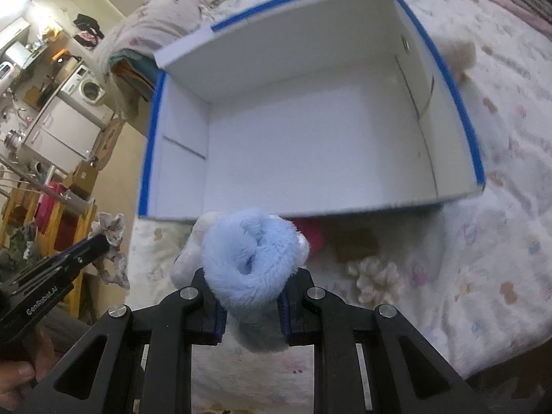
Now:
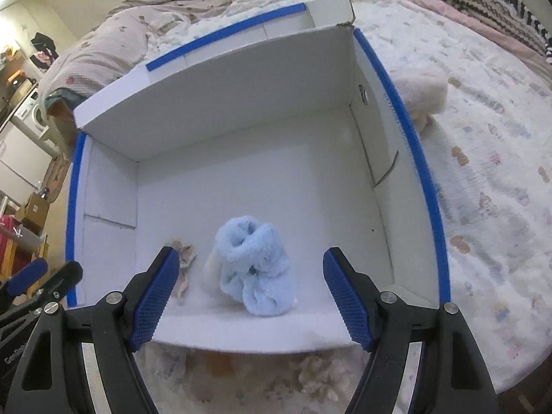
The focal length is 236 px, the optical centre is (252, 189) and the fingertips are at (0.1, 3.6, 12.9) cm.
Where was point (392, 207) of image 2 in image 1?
[433, 131]
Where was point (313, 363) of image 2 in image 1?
[371, 265]
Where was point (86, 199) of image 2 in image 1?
[165, 125]
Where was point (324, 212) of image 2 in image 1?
[377, 138]
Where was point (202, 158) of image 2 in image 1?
[270, 97]
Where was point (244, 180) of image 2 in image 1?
[306, 115]
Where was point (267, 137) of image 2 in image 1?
[326, 80]
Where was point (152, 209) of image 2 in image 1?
[222, 142]
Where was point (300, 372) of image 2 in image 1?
[359, 277]
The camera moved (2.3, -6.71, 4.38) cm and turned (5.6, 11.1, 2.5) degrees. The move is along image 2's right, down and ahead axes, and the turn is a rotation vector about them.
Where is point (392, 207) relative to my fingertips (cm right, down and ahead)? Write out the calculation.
Same point in image 1: (433, 131)
Lens distortion: too large to triangulate
Estimated depth ≈ 18.4 cm
Right of the camera ≈ 12.6 cm
Down from the camera ≈ 1.6 cm
Offset = (right, down, depth) - fingertips = (12.6, 1.6, 18.4) - (0.1, 3.6, 12.9) = (12.5, -2.0, 5.5) cm
Would the fingertips close on that exact spot? no
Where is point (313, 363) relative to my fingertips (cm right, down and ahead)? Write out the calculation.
Same point in image 1: (371, 265)
Lens distortion: too large to triangulate
Estimated depth ≈ 16.3 cm
Right of the camera ≈ 5.4 cm
Down from the camera ≈ 15.4 cm
Offset = (right, down, depth) - fingertips = (5.4, 15.4, 16.3) - (0.1, 3.6, 12.9) = (5.3, 11.8, 3.4) cm
Would the fingertips close on that exact spot? no
